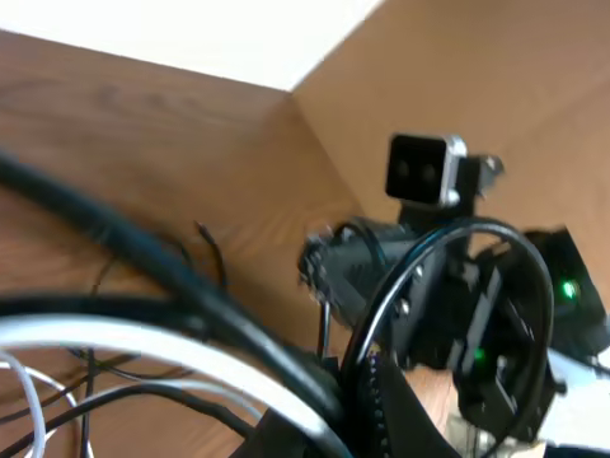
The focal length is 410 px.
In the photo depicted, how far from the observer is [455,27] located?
32.13 inches

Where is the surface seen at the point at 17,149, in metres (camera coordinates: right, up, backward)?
(-0.286, 0.079, -0.441)

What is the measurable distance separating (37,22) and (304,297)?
19.36 inches

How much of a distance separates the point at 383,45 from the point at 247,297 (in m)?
0.650

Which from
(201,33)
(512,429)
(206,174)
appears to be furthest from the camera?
(201,33)

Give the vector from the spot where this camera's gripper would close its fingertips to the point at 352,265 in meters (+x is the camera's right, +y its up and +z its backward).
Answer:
(0.014, 0.017, -0.097)

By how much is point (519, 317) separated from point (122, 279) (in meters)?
0.379

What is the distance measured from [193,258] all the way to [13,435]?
252 millimetres

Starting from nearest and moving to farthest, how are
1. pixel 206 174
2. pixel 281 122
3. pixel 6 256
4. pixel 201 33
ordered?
pixel 6 256 → pixel 206 174 → pixel 201 33 → pixel 281 122

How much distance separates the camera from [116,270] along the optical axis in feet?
1.469

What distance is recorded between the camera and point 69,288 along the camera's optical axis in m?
0.403

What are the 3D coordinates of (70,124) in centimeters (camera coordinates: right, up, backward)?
(-27.0, 12.2, -50.6)

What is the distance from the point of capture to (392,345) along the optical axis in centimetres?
20.8

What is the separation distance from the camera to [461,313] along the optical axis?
215mm

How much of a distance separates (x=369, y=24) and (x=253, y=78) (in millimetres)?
285

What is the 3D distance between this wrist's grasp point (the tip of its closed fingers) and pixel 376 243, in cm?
11.3

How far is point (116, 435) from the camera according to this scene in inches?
14.36

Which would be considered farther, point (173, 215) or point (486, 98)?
point (486, 98)

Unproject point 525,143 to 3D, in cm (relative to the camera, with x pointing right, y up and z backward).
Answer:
(44.5, 17.4, -79.2)

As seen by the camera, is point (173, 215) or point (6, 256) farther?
point (173, 215)

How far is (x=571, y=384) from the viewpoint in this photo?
284mm

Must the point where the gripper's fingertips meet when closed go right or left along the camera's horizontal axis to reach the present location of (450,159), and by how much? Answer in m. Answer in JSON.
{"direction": "right", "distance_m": 0.073}

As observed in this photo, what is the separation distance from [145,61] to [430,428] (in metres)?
0.731

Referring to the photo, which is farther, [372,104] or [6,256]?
[372,104]

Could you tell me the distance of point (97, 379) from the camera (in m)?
0.377

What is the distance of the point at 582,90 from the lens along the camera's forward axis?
2.372 ft

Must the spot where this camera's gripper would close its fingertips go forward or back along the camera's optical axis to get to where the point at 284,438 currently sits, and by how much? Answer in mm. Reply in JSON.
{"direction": "back", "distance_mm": 36}
